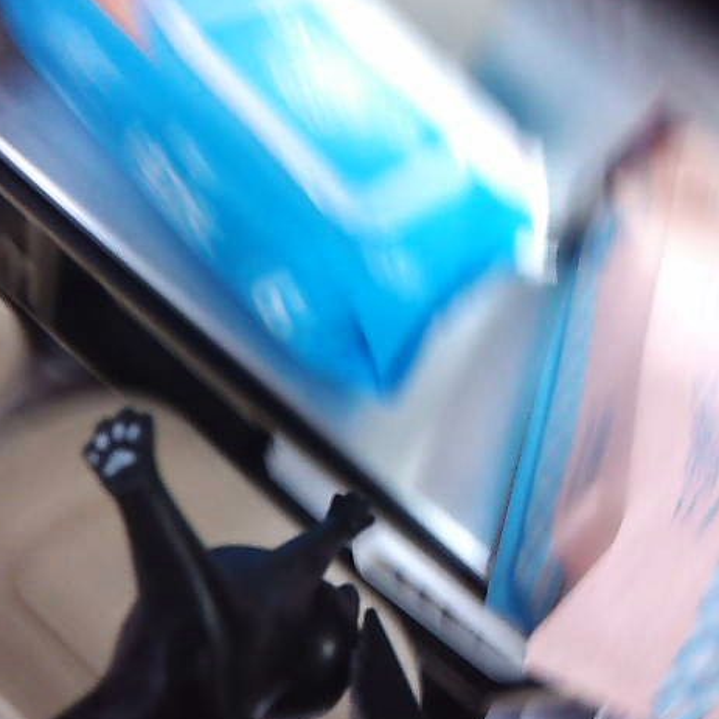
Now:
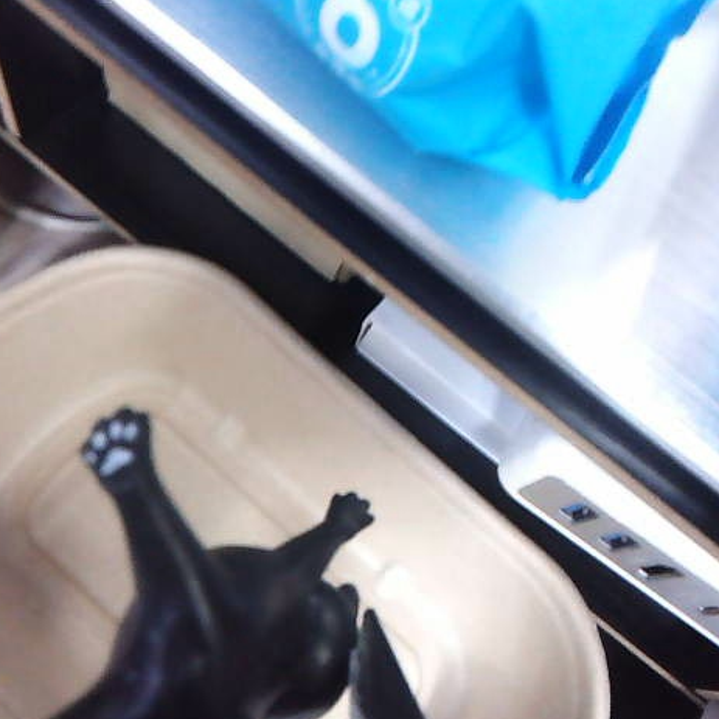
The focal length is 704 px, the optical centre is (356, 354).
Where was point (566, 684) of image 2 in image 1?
hidden
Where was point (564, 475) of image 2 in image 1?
[396, 558]
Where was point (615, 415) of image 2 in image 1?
[419, 521]
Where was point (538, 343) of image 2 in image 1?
[377, 479]
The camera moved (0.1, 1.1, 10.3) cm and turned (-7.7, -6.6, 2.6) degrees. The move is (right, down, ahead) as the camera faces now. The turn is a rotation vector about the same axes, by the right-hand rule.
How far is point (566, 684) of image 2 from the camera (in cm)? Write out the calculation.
Same point in image 1: hidden, so can't triangulate
Depth ≈ 18.7 cm
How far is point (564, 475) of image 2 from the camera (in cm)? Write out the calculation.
Same point in image 1: (396, 558)
Lens distortion: small
With the camera's turn undone = (396, 558) rotated by (7.7, 6.6, -2.6) degrees = (483, 457)
Parallax in x = 483 - 564 = -81 px
Pixels from centre = 483 - 356 = 127 px
Depth = (focal length × move right - pixels from centre × move ahead) / parallax = (704 × 0.1 - 127 × 10.3) / (-81) = (70.4 - 1308.1) / (-81) = -1237.7 / (-81) = 15.3 cm
